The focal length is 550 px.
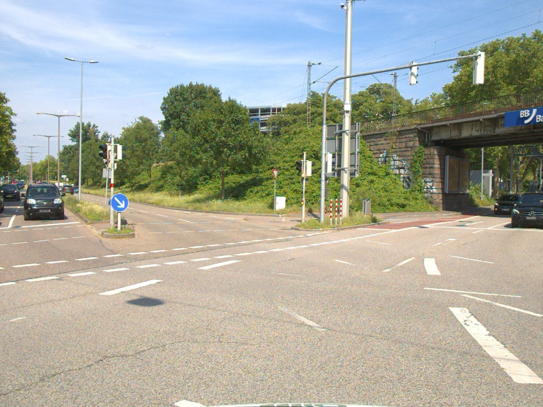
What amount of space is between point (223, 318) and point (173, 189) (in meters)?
63.0

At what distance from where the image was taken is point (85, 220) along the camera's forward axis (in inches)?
981

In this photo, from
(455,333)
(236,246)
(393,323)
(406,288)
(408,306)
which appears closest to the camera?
(455,333)

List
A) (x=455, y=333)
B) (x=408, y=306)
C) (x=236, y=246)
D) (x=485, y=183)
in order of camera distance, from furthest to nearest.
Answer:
(x=485, y=183), (x=236, y=246), (x=408, y=306), (x=455, y=333)

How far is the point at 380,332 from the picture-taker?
622 cm

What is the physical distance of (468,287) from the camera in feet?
30.2

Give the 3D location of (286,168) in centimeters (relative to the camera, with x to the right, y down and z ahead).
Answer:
(131, -290, 4785)

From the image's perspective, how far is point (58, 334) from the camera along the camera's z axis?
6.07 meters

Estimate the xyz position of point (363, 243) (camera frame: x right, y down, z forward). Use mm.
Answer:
(2873, 1172, 17103)

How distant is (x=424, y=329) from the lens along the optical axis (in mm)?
6220

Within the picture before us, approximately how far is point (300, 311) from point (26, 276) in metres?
5.93

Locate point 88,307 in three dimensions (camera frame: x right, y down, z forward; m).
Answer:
(-2.51, 1.35, 7.51)

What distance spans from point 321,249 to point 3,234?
11.4 metres

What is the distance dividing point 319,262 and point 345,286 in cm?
295

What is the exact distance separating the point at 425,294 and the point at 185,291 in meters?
3.76

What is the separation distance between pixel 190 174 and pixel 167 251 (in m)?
52.0

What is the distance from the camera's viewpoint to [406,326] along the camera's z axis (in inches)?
252

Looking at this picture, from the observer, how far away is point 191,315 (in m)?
7.02

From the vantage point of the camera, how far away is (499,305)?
7.68 metres

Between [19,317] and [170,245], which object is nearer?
[19,317]

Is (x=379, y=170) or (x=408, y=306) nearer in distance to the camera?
(x=408, y=306)

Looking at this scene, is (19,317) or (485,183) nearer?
(19,317)

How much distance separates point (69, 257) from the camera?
42.4 feet
